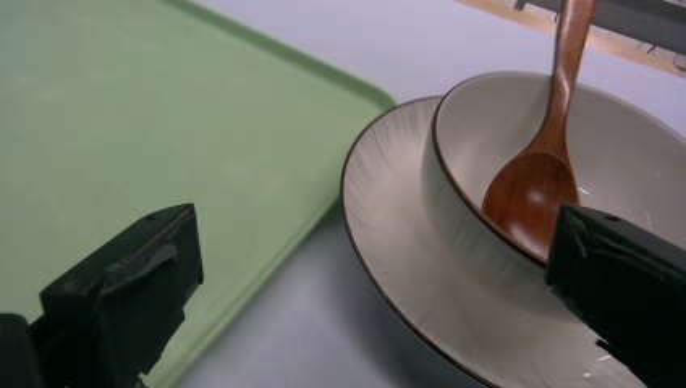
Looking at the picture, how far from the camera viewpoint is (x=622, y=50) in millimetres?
421

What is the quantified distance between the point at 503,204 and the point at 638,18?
1.67 meters

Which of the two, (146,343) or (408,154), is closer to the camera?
(146,343)

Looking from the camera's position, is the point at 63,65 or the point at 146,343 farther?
the point at 63,65

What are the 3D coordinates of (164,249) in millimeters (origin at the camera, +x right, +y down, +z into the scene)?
(-36, 11, 71)

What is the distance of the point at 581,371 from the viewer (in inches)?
5.48

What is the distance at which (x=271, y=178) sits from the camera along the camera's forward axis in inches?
8.03

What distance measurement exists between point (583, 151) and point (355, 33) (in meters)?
0.23

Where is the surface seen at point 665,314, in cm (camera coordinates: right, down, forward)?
(5.6, 2.1, 6.1)

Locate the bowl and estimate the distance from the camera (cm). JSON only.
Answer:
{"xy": [461, 201], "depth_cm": 11.6}

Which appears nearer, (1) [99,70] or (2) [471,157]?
(2) [471,157]

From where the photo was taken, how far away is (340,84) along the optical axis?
0.27 m

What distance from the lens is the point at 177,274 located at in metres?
0.08

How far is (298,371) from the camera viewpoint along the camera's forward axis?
0.15 metres

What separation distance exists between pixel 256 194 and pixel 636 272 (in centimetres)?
16.6

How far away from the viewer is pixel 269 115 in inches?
9.42

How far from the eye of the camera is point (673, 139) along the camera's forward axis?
15.1cm

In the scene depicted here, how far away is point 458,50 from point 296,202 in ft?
0.79

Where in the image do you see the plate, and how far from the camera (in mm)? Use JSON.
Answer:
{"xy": [389, 267], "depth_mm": 165}
